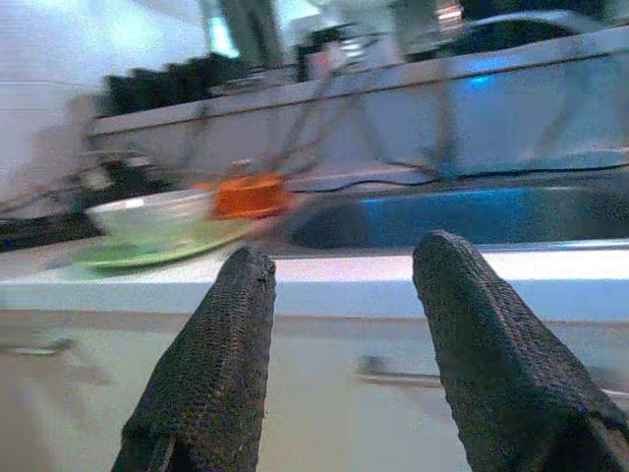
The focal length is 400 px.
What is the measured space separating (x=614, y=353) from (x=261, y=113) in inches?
30.36

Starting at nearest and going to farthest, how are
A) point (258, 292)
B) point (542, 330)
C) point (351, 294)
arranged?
point (542, 330) < point (258, 292) < point (351, 294)

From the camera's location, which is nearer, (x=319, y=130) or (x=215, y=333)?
(x=215, y=333)

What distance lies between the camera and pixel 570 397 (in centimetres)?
5.5

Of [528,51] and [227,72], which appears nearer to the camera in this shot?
[528,51]

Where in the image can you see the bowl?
(156, 215)

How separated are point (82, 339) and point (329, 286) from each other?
337 millimetres

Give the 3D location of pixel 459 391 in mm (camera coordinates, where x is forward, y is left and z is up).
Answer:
(76, -28, -30)

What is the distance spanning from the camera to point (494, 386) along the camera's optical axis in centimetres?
6.4

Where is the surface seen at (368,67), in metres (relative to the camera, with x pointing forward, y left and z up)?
(0.770, -0.104, 0.336)

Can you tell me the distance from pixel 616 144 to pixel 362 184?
0.468 meters

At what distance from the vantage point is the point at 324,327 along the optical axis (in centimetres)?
35.8

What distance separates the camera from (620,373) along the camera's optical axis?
0.940ft

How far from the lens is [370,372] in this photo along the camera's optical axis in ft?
1.178

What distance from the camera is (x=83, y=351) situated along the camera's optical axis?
0.492 m

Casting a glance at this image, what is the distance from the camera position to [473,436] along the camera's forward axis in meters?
0.070

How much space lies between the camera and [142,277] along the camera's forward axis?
0.432 m

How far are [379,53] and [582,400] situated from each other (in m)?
0.807
